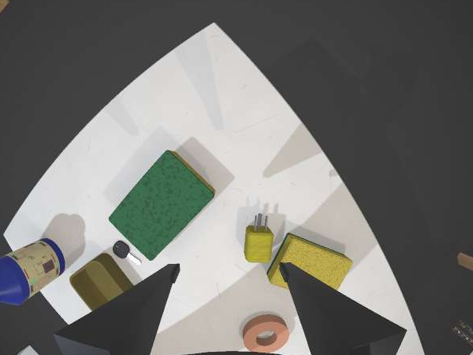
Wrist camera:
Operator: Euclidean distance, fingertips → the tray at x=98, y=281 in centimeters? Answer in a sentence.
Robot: Distance is 25.2 centimeters.
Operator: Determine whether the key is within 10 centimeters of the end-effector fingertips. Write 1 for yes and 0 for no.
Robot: 0
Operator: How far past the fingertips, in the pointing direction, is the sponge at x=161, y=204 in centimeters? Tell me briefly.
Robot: Estimated 9.3 centimeters.
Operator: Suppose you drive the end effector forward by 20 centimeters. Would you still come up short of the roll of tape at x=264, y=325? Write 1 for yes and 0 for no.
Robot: 0
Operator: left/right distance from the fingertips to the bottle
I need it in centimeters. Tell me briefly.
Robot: For the bottle: 26.0 centimeters to the left.
